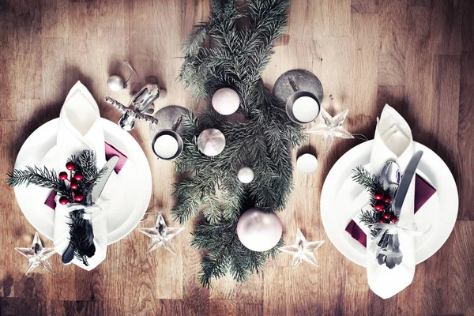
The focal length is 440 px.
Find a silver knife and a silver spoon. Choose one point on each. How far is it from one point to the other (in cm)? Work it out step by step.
Silver knife: at (91, 202), depth ≈ 79.0 cm
Silver spoon: at (391, 240), depth ≈ 80.6 cm
Gap in the image plane ≈ 54.8 cm
Depth gap = 80.6 − 79.0 = 1.6 cm
Total distance = √(gap in the image plane² + depth gap²) = √(54.8² + 1.6²) = 54.8 cm
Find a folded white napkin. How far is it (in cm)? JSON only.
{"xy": [402, 153], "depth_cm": 82.0}
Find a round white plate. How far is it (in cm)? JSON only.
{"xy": [127, 178], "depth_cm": 87.2}
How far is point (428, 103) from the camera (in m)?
0.908
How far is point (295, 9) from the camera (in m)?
0.893
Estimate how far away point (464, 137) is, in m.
0.913
